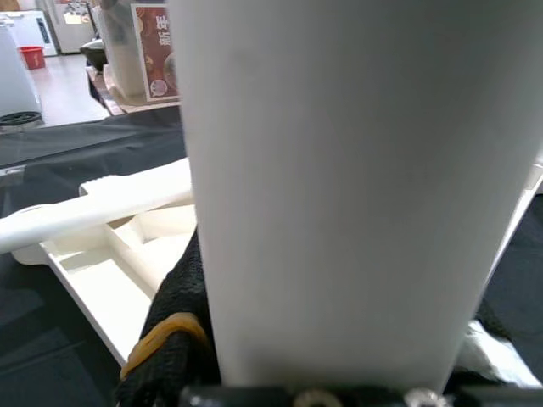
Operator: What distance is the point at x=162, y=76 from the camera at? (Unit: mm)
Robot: about 754mm
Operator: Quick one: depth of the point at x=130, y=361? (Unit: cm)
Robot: about 6.5cm
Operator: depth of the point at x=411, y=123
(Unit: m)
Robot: about 0.047m
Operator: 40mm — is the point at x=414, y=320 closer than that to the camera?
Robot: no
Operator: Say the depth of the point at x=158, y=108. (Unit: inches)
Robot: about 28.3in
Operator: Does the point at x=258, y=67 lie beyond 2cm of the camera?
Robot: yes
